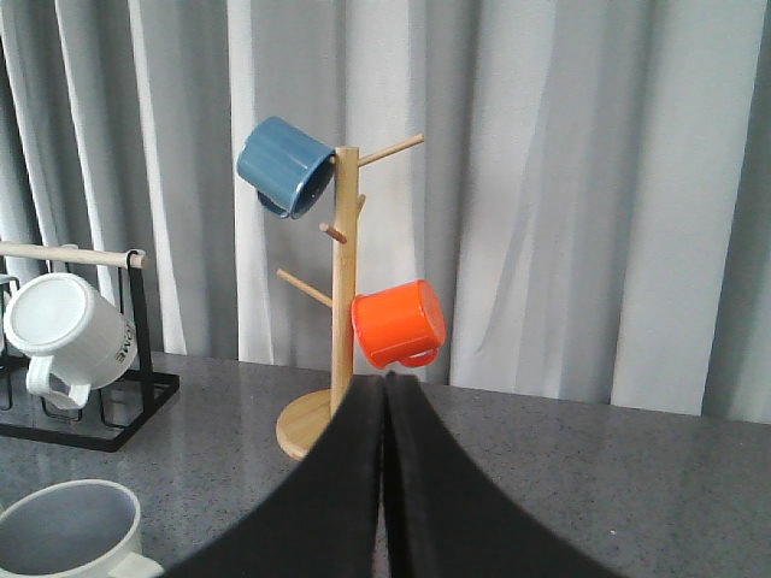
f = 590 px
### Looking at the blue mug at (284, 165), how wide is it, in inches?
roughly 3.3 in

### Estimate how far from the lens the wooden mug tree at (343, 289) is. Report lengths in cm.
roughly 56.5 cm

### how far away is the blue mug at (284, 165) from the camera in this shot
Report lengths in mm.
roughly 520 mm

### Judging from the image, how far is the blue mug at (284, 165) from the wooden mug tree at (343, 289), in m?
roughly 0.128 m

